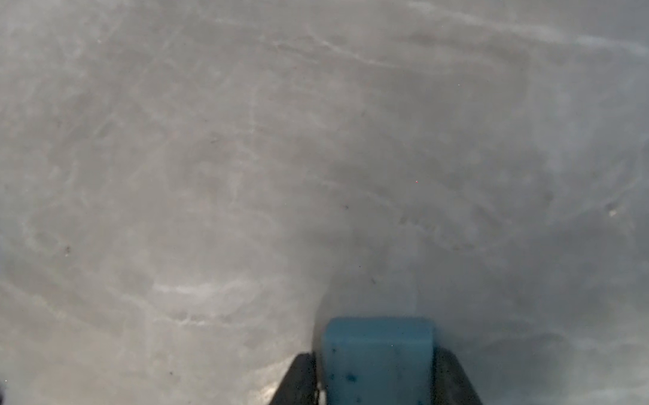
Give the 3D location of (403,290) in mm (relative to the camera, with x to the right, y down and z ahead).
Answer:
(19, 19, 99)

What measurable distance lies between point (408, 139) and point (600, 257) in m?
0.050

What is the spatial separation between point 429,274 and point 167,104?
75mm

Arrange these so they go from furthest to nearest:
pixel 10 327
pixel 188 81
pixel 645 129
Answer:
1. pixel 10 327
2. pixel 188 81
3. pixel 645 129

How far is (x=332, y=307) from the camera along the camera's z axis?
4.10 inches

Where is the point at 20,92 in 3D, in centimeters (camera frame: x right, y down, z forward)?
(-7.8, -2.8, 11.3)

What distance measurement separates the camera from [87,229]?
0.116 meters

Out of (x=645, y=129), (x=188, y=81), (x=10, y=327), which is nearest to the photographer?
(x=645, y=129)

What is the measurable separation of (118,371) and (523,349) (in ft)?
0.346

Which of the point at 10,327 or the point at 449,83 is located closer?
the point at 449,83

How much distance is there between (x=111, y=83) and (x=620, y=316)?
0.436 feet

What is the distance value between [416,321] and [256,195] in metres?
0.048

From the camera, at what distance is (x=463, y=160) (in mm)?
89

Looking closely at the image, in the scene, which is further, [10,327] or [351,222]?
[10,327]

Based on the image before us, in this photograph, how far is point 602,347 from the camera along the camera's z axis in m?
0.090

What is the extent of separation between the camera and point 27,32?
0.109m

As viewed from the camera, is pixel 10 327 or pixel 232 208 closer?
pixel 232 208

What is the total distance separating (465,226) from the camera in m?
0.092

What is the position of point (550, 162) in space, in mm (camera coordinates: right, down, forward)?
(51, -8, 85)

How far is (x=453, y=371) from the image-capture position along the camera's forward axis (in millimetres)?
87

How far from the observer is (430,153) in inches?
3.57

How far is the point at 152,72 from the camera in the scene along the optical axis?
103 millimetres
